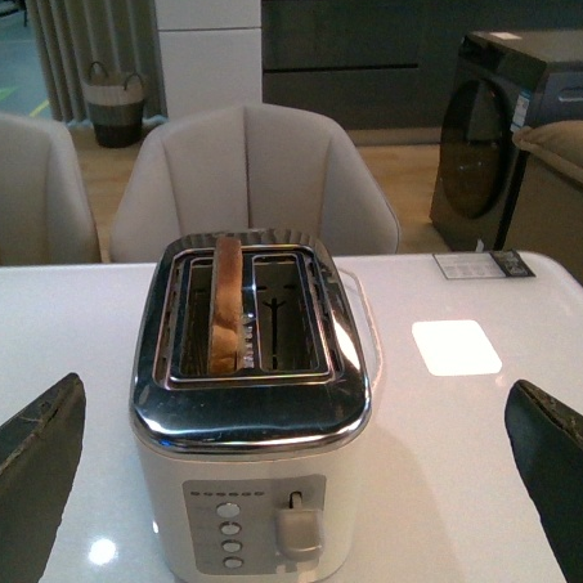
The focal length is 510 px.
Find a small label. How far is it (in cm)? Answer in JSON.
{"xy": [480, 263], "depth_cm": 78.6}
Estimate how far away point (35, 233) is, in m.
0.96
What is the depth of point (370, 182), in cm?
89.8
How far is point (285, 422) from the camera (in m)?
0.29
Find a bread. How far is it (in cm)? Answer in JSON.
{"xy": [224, 305], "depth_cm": 34.3}
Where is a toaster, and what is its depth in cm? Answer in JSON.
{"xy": [254, 479], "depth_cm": 29.0}
